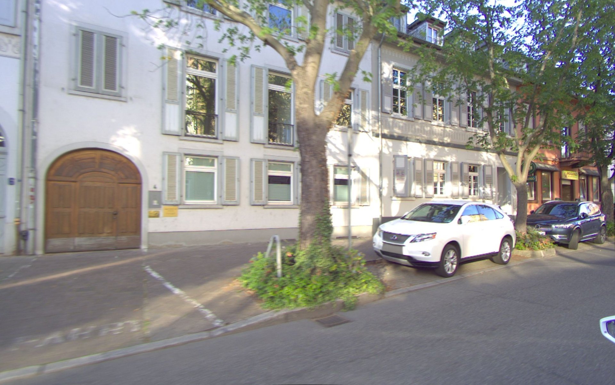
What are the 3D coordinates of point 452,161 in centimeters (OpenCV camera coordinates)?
(713, -160, 1581)

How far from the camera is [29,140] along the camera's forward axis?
794 cm

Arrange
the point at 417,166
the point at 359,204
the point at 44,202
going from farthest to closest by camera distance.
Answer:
the point at 417,166 → the point at 359,204 → the point at 44,202

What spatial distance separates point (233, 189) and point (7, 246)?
579cm

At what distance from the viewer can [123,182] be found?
9172 millimetres

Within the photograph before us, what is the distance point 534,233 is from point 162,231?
40.2ft

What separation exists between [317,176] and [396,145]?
9.58 meters

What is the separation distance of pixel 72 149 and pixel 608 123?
76.6 ft

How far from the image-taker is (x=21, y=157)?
7.97 metres

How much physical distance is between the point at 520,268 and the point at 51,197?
12.2 meters

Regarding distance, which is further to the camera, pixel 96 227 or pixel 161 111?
pixel 161 111

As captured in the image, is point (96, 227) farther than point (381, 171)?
No

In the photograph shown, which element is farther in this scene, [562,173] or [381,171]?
[562,173]

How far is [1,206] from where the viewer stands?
7985mm

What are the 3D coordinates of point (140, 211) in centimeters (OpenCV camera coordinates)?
(-497, 48, 924)

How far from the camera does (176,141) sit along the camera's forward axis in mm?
9735

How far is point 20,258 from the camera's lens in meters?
7.14

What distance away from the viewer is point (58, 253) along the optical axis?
788cm

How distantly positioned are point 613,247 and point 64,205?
698 inches

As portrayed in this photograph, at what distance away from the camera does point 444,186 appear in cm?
1581

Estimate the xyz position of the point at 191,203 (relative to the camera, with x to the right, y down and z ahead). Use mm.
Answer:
(-3707, 263, 9862)

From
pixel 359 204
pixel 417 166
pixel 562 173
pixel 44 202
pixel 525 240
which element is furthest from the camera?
pixel 562 173

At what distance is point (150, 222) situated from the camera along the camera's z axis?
9.34 meters
